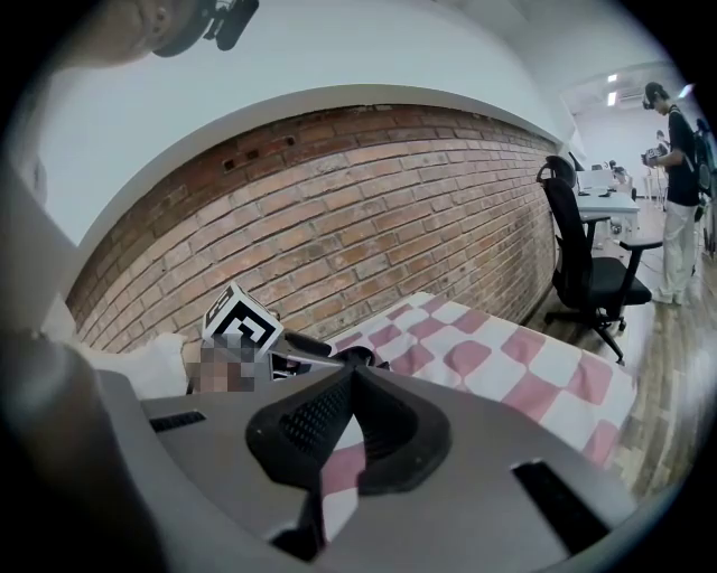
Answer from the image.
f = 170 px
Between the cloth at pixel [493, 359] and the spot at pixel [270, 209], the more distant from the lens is the spot at pixel [270, 209].
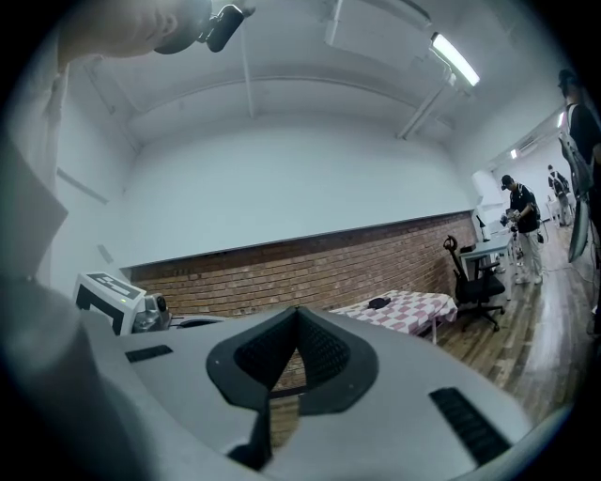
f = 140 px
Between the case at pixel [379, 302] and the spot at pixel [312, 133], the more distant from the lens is the spot at pixel [312, 133].
